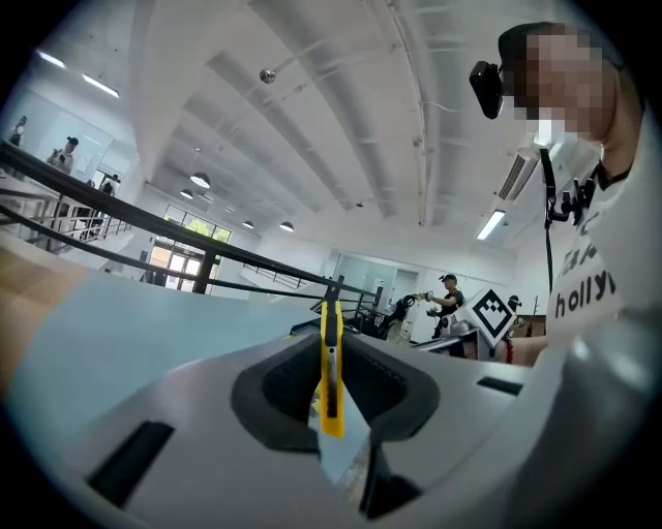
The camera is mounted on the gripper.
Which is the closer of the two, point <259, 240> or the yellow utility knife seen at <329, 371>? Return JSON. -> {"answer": "yellow utility knife seen at <329, 371>"}
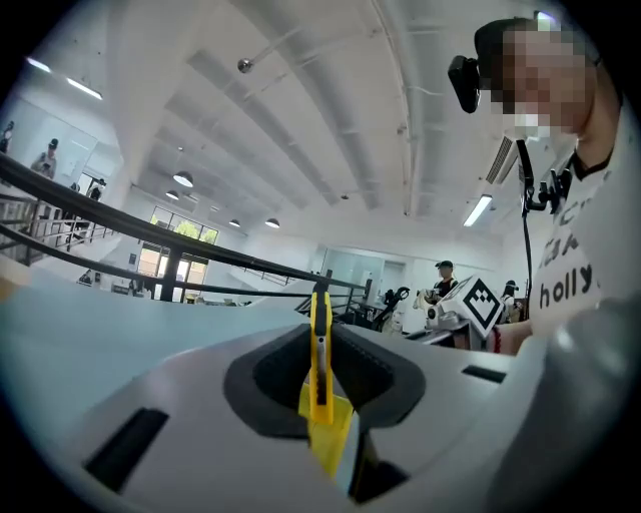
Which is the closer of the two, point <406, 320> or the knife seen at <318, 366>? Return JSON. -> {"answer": "knife seen at <318, 366>"}
